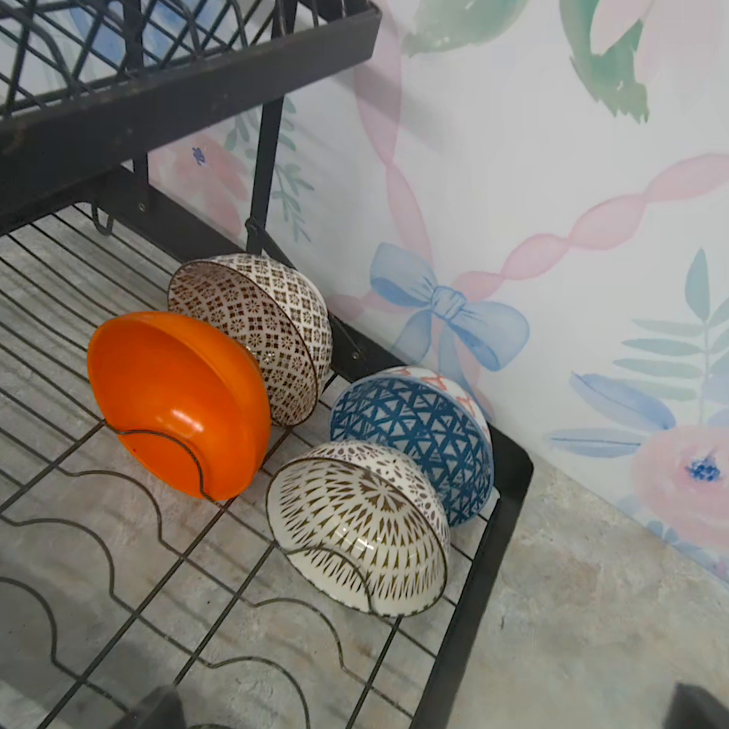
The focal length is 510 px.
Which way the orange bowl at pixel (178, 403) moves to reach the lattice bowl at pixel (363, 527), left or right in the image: right.
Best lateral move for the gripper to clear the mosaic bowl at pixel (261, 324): right.
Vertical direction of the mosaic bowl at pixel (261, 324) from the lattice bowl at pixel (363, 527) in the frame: up
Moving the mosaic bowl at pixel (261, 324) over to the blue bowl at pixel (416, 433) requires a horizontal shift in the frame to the right.
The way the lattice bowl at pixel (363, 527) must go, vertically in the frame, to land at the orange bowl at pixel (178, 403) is up.
